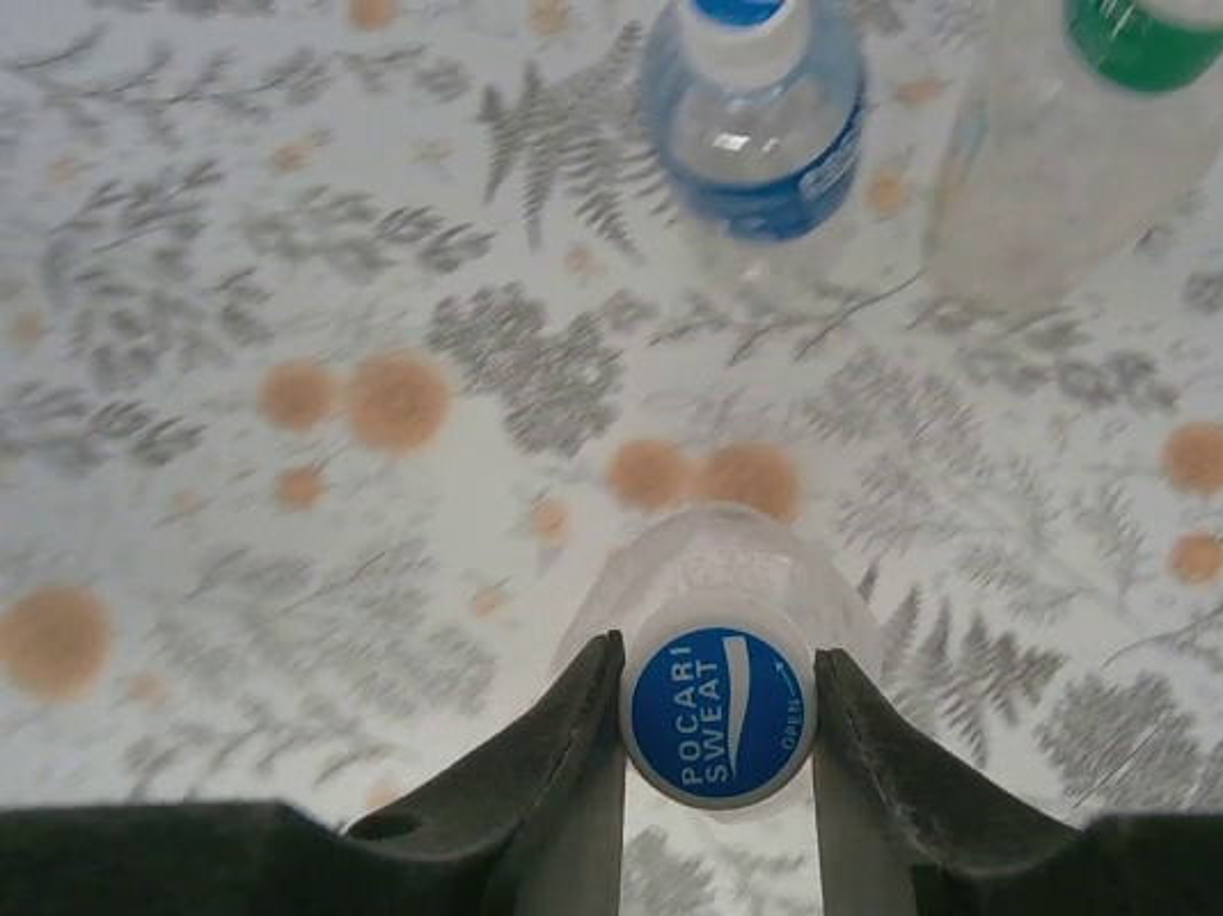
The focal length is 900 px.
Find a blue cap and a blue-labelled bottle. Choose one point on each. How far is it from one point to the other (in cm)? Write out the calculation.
Blue cap: pixel (715, 715), depth ≈ 12.5 cm
Blue-labelled bottle: pixel (752, 115), depth ≈ 22.6 cm
Difference in the image plane ≈ 13.2 cm
Depth difference = 22.6 - 12.5 = 10.1 cm
Straight-line distance = sqrt(difference in the image plane^2 + depth difference^2) = sqrt(13.2^2 + 10.1^2) = 16.6 cm
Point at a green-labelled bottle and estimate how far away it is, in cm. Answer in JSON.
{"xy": [1095, 149], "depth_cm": 22.9}
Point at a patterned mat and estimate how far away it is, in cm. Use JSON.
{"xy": [275, 250], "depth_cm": 36.7}
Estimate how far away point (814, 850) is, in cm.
35.0
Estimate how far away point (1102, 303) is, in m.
0.35
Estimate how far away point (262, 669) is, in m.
0.36
